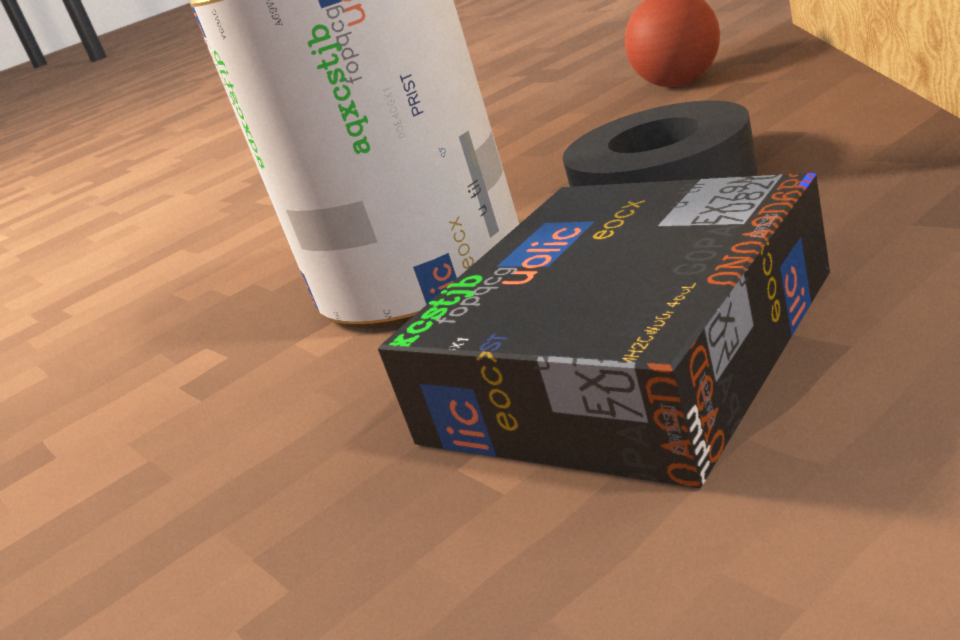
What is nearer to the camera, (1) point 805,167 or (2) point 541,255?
(2) point 541,255

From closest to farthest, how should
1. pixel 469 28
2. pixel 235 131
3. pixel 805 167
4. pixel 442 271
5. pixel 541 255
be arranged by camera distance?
pixel 541 255
pixel 442 271
pixel 805 167
pixel 235 131
pixel 469 28

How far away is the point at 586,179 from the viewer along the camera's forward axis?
31.4 centimetres

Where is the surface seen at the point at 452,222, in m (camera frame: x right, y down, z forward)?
(-0.008, -0.029, 0.281)

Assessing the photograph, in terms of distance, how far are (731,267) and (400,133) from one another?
10.9 cm

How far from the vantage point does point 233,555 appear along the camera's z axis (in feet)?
0.695

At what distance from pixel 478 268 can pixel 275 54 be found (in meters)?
0.082

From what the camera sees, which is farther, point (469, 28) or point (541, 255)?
point (469, 28)

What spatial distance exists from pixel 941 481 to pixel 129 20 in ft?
8.161

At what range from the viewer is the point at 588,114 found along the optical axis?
442mm

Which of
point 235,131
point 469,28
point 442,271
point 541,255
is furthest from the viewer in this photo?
point 469,28

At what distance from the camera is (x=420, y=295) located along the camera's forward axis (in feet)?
0.937

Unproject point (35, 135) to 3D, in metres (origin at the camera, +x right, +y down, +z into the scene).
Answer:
(-0.454, -0.188, 0.965)

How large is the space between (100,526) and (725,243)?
0.554 feet

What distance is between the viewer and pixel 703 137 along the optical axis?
1.012 ft

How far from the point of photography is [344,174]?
0.882ft

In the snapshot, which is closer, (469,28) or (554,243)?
(554,243)

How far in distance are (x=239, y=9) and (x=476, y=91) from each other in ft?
0.242

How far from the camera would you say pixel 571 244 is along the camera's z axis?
23.6 centimetres

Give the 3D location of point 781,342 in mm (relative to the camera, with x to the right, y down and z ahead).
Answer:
(69, 5, 217)

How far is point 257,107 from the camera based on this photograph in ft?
0.880

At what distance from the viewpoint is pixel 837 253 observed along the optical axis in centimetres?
25.4

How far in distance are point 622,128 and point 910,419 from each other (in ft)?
0.602
